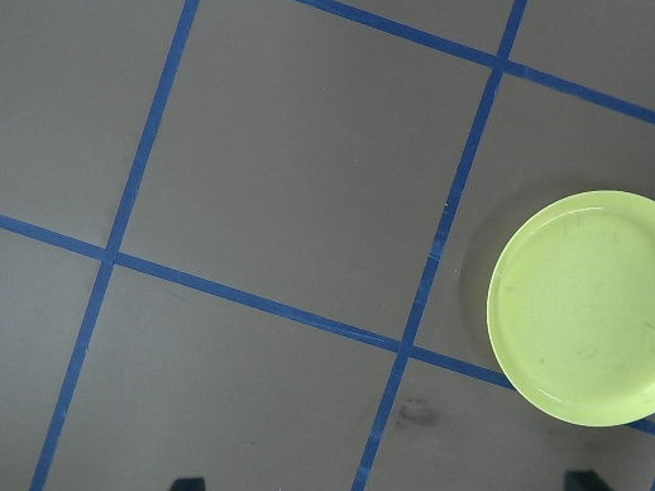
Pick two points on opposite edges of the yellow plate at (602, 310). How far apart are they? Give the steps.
True size ≈ 18.5 cm
Opposite edges: (602, 191), (602, 425)
Size in pixels = 425 − 191 = 234 px
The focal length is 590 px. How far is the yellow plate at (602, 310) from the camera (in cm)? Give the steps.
Distance = focal length × true size ÷ size in pixels = 590 × 18.5 ÷ 234 = 46.6 cm
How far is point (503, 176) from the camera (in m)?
0.464
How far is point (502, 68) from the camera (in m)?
0.459
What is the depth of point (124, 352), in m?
0.460
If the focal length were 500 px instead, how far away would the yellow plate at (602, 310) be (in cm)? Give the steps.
Distance = focal length × true size ÷ size in pixels = 500 × 18.5 ÷ 234 = 39.5 cm
